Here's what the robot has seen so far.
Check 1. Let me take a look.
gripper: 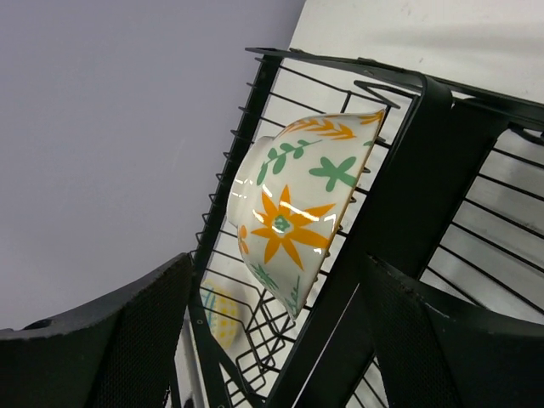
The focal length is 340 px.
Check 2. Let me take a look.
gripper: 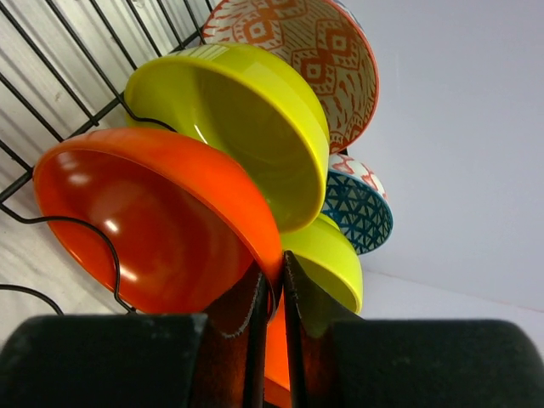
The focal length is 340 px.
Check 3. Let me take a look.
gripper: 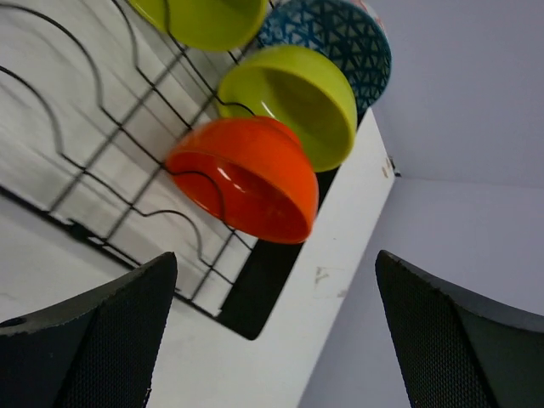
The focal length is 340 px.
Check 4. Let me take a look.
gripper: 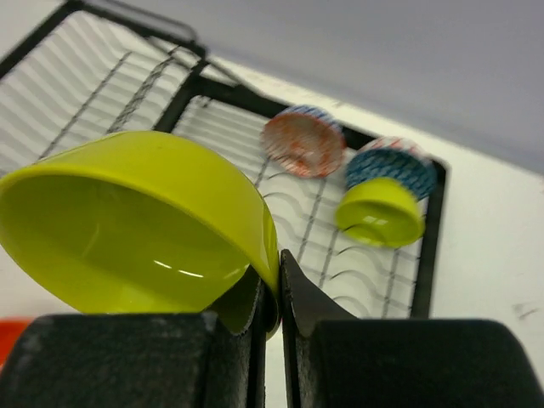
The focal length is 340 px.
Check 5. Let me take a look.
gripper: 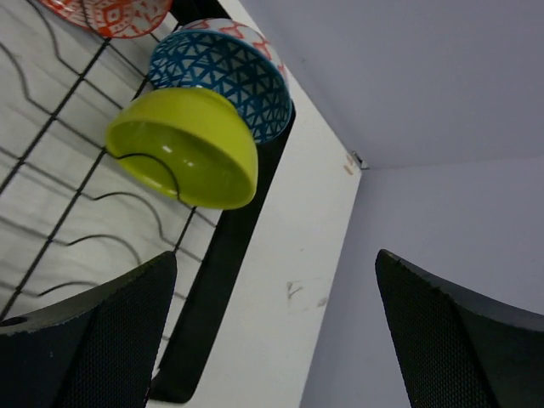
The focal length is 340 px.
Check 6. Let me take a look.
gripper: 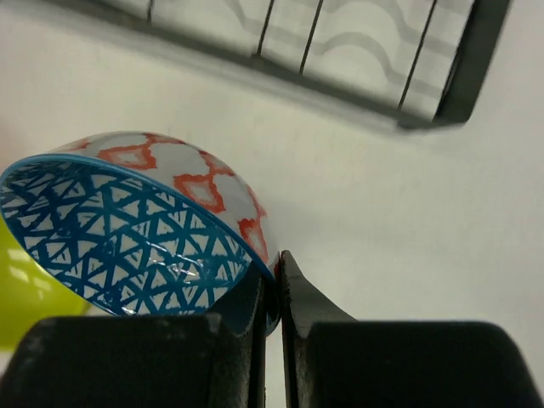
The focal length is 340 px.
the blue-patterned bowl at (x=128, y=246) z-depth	6.5 inches
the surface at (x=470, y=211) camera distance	12.6 inches
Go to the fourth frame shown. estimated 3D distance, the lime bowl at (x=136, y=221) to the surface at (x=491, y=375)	6.7 inches
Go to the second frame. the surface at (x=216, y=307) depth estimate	3.3 inches
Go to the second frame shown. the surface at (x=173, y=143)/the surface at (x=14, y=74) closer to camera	The surface at (x=173, y=143)
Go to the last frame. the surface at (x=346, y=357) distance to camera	1.2 inches
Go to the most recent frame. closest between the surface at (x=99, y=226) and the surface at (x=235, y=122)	The surface at (x=99, y=226)
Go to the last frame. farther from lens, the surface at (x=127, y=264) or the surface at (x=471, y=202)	The surface at (x=471, y=202)
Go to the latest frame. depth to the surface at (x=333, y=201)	12.1 inches
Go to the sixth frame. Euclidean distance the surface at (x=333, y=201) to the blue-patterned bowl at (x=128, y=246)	7.6 inches
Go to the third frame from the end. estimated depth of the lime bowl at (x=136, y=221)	6.8 inches
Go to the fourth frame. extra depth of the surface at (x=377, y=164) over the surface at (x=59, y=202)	11.2 inches
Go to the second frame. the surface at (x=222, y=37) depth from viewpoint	8.4 inches
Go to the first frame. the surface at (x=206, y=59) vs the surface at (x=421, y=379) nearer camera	The surface at (x=421, y=379)
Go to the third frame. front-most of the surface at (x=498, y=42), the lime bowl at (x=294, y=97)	The lime bowl at (x=294, y=97)
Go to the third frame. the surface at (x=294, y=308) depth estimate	16.9 inches
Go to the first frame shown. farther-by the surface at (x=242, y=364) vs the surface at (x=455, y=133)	11.9 inches
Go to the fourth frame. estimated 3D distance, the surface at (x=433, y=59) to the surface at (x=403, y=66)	1.7 inches
